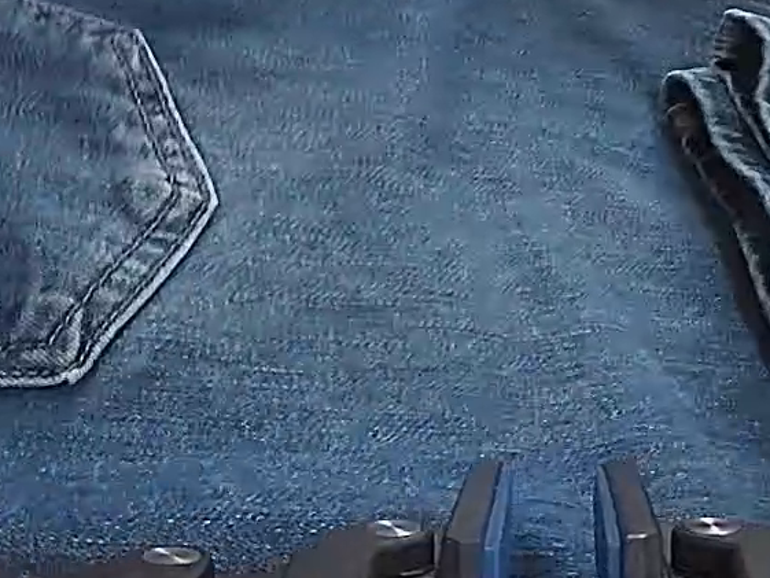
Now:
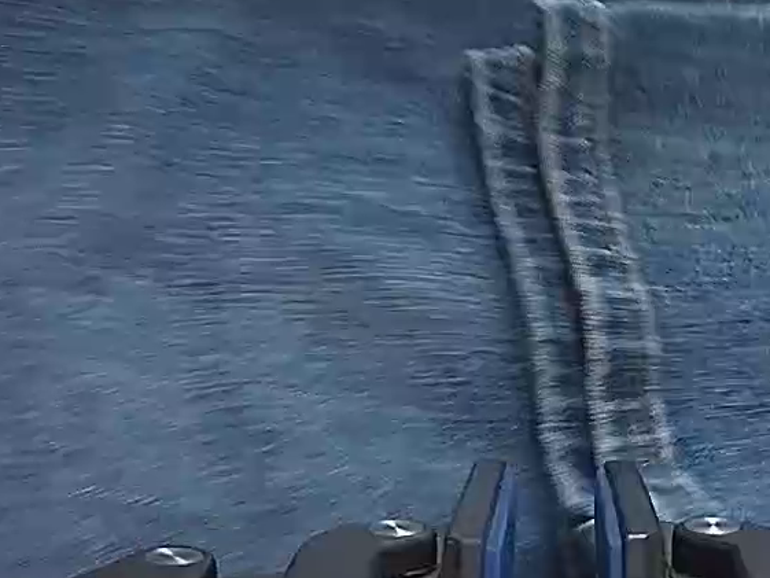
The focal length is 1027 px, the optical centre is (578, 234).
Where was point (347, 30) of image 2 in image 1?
[570, 3]
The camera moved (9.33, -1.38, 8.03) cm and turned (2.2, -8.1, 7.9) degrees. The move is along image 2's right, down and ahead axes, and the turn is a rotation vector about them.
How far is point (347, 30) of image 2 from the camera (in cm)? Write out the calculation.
In image 1: (570, 3)
Lens distortion: small
With the camera's turn undone = (570, 3) rotated by (-2.2, 8.1, -7.9) degrees = (686, 36)
Shift in x = 686 - 347 = 339 px
Pixels from centre = 686 - 578 = 108 px
Depth = (focal length · move right - pixels from centre · move ahead) / shift = (1027 · 9.33 - 108 · 8.03) / 339 = (9581.91 - 867.24) / 339 = 8714.67 / 339 = 25.7 cm
